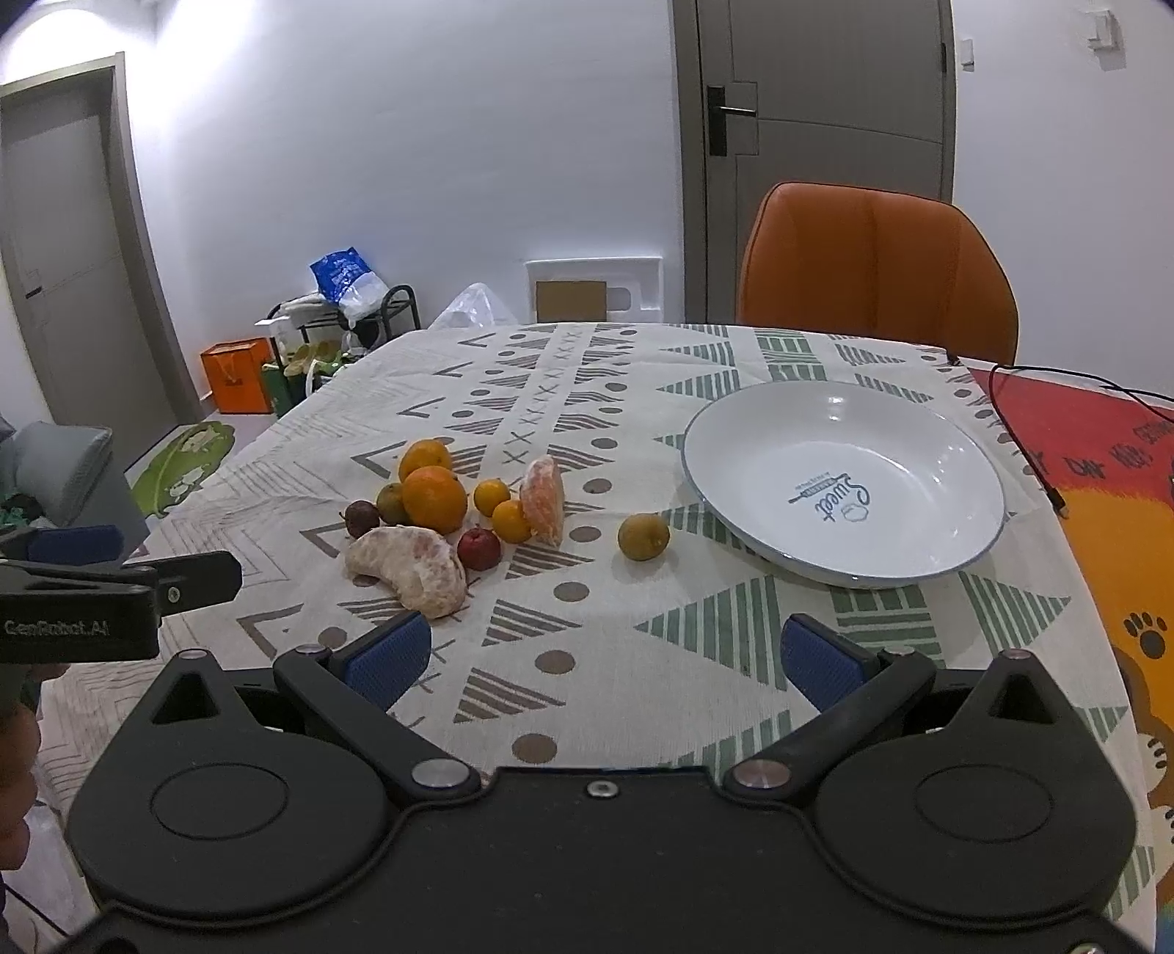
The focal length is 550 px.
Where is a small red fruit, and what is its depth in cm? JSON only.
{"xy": [478, 548], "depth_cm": 29.9}
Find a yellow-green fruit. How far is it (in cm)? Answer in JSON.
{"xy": [646, 531], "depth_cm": 29.5}
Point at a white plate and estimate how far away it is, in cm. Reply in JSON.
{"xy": [850, 485], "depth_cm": 33.5}
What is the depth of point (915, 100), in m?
1.163
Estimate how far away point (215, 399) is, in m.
2.235
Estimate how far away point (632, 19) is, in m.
1.217
